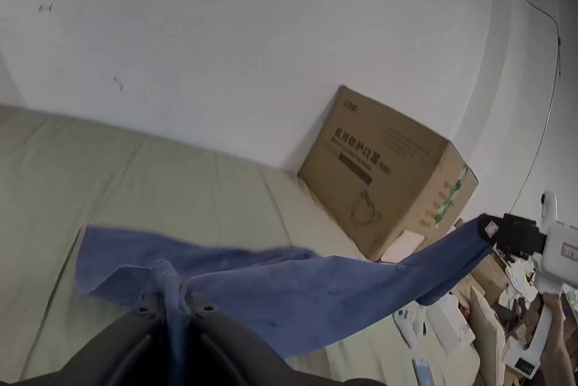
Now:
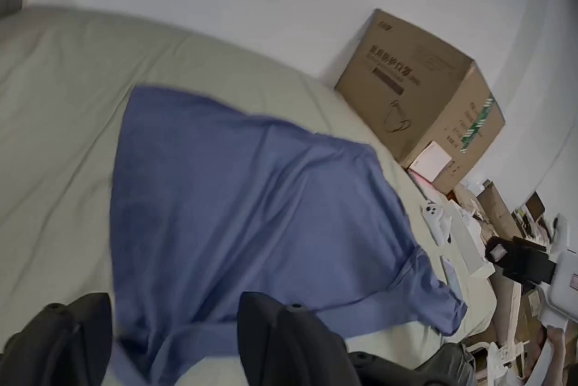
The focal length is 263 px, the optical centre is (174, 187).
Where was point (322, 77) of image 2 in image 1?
[285, 166]
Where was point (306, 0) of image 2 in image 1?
[267, 88]
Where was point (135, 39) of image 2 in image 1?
[78, 164]
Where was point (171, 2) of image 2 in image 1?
[122, 102]
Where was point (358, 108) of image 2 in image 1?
[324, 198]
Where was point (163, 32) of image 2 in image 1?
[112, 144]
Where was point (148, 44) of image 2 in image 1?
[92, 172]
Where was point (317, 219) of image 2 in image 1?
out of view
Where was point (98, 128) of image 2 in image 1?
[26, 341]
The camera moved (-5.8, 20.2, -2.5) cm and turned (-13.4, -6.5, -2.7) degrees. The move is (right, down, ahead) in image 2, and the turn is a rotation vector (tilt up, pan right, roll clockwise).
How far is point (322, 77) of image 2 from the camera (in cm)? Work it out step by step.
In image 1: (285, 166)
Lens distortion: too large to triangulate
Depth ≈ 110.8 cm
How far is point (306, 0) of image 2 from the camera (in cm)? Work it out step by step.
In image 1: (267, 88)
Lens distortion: too large to triangulate
Depth ≈ 84.4 cm
